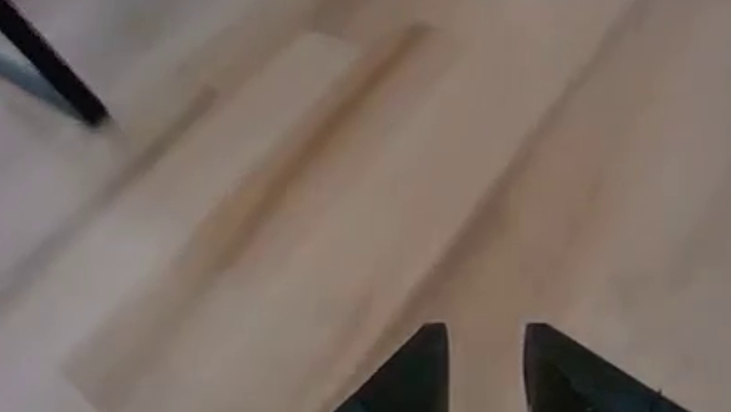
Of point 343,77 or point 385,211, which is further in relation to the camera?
point 343,77

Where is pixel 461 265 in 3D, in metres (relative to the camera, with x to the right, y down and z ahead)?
(0.033, 0.020, 0.197)

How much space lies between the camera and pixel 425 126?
0.238 m

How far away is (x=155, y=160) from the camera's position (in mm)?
272

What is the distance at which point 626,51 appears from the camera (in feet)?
0.760

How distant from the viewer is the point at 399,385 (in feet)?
0.247

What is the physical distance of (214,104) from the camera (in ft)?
0.930

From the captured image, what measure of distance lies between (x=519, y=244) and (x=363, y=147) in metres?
0.079

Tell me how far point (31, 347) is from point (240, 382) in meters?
0.090

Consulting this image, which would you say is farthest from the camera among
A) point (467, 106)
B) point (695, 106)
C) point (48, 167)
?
point (48, 167)

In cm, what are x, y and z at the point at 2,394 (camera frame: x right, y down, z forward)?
(-13.0, 6.8, 22.1)

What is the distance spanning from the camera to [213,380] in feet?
0.655

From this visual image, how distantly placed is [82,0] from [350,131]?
21.9cm

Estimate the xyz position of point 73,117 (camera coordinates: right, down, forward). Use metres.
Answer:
(-0.141, -0.042, 0.307)

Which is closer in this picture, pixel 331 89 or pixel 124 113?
pixel 331 89

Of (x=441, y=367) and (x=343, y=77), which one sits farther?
(x=343, y=77)

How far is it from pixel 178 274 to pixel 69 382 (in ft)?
0.170

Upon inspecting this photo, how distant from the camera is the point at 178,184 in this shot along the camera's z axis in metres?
0.259

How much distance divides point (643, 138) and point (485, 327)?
92 mm

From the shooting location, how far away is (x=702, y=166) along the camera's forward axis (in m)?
0.192

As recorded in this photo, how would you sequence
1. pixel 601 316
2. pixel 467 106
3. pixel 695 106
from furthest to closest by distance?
1. pixel 467 106
2. pixel 695 106
3. pixel 601 316

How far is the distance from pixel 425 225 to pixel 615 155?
0.241 ft

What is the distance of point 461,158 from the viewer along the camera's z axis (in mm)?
224
